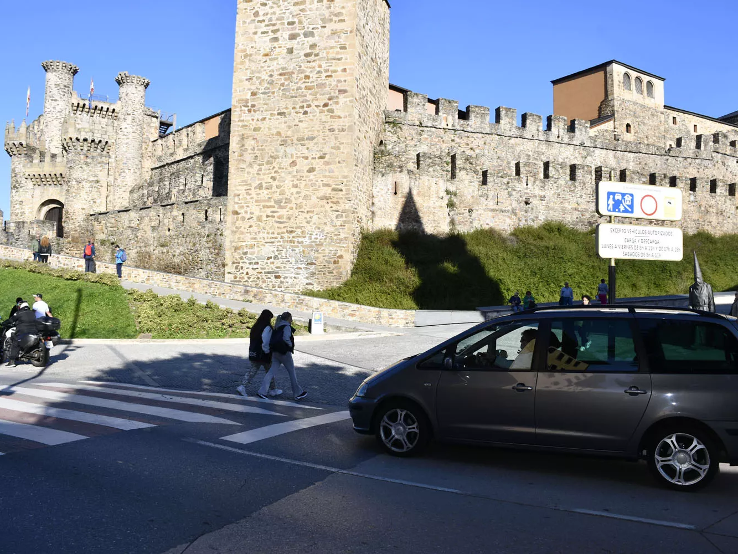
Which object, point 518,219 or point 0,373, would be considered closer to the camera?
point 0,373

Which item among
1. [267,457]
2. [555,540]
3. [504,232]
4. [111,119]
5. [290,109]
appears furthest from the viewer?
[111,119]

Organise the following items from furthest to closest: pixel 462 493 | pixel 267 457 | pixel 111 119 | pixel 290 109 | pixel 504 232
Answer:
pixel 111 119 → pixel 504 232 → pixel 290 109 → pixel 267 457 → pixel 462 493

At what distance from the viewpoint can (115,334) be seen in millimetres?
17060

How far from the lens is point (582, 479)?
18.8 ft

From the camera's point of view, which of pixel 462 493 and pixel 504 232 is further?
pixel 504 232

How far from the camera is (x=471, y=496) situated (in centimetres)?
513

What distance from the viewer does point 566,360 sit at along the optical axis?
589cm

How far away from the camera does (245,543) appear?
13.3 ft

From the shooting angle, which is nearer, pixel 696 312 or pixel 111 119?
pixel 696 312

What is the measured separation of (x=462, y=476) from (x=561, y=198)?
28.2 metres

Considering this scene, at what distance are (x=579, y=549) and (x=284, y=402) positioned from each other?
20.5 ft

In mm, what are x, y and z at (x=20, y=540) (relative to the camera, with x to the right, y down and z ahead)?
(-2240, 1694, 3979)

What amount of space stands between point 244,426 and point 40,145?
171 ft

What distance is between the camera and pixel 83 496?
4.85m

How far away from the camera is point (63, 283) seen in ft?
72.1

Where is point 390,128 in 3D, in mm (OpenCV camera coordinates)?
(963, -6788, 27989)

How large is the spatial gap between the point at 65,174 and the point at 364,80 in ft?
106

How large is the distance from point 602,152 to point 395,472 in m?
31.2

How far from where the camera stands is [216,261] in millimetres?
25614

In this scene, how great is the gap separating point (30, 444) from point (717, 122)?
55466 millimetres

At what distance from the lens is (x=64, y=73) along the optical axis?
51165 mm

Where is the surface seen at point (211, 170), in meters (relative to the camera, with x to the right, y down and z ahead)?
(-8.61, -5.79, 33.60)
